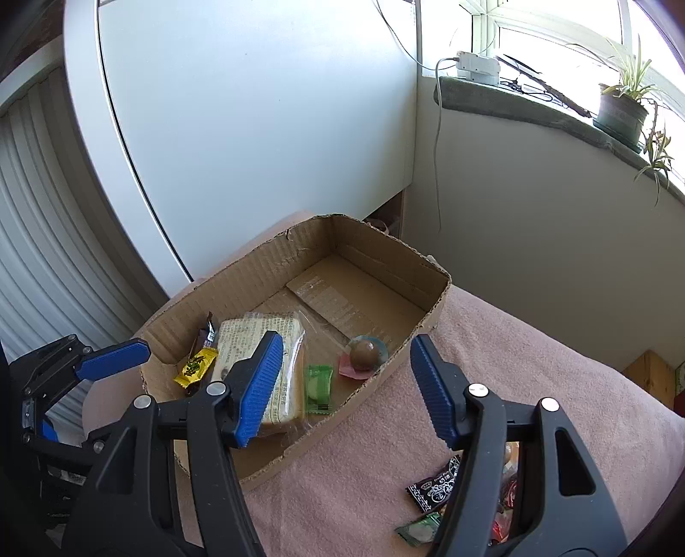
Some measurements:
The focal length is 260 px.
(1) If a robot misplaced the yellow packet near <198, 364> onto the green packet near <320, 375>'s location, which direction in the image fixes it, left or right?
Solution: left
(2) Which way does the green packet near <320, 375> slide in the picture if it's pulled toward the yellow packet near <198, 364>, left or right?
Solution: left
